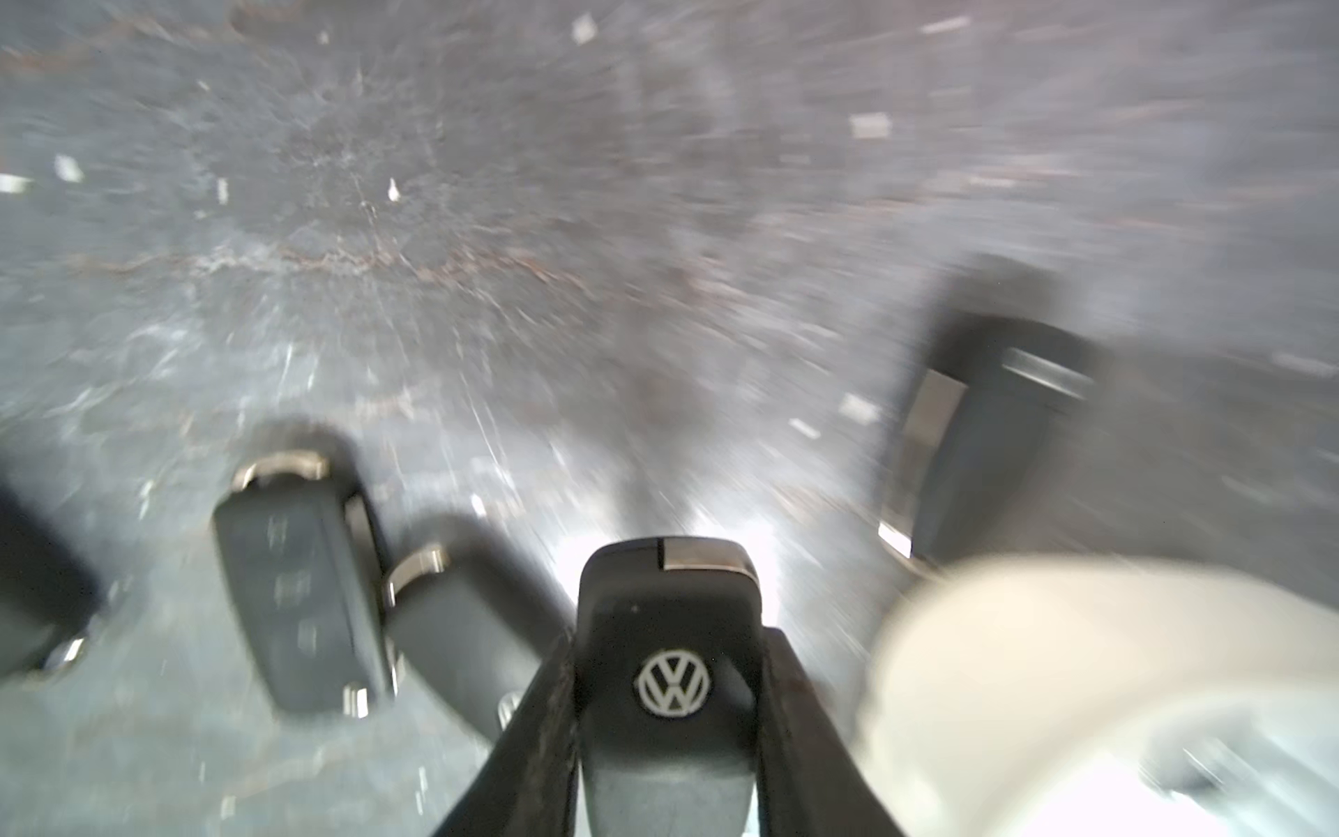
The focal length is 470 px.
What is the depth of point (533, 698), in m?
0.077
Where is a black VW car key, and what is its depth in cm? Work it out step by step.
Position in the image: (667, 602)
Opposite edges: (577, 687), (759, 687)
Size in pixels = 759 − 577 = 182 px
Physical size ≈ 3.0 cm
Depth = focal length × physical size ÷ size in pixels = 470 × 3.0 ÷ 182 = 7.7 cm
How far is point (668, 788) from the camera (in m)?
0.079
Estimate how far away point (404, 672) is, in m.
0.148
